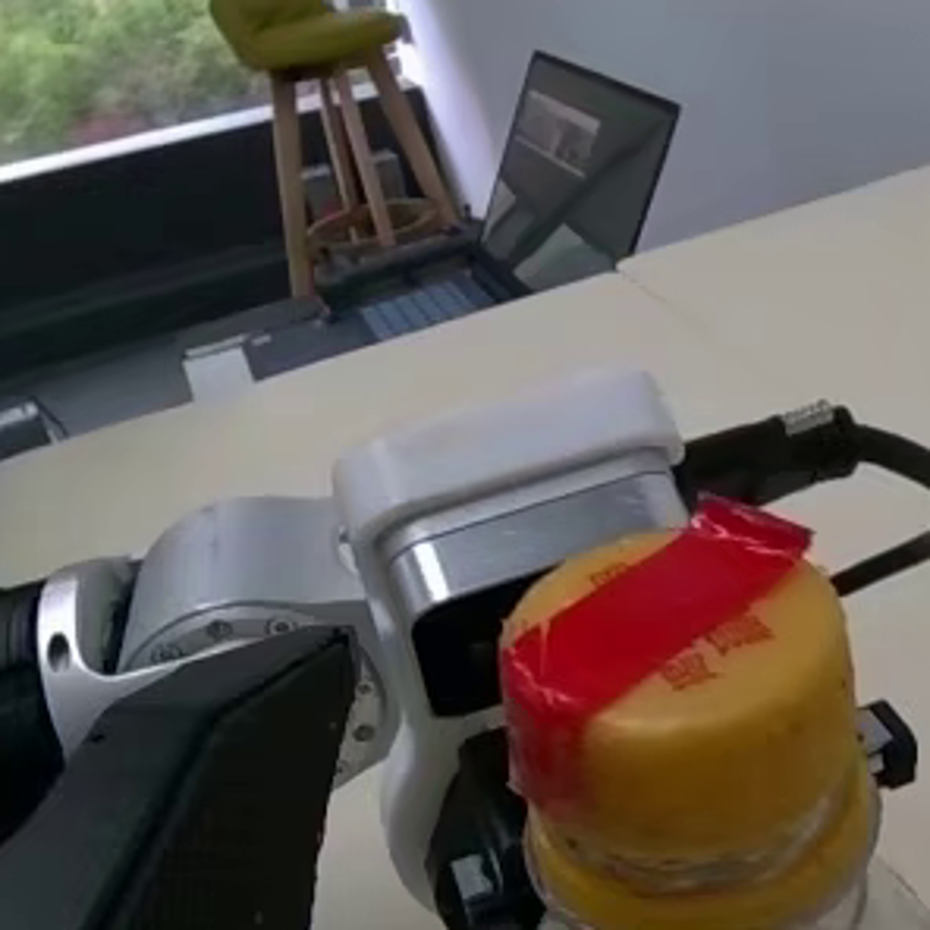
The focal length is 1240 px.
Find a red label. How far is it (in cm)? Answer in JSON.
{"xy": [661, 617], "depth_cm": 9.8}
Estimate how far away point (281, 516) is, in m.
0.260
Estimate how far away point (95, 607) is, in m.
0.254
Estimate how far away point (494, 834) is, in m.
0.197
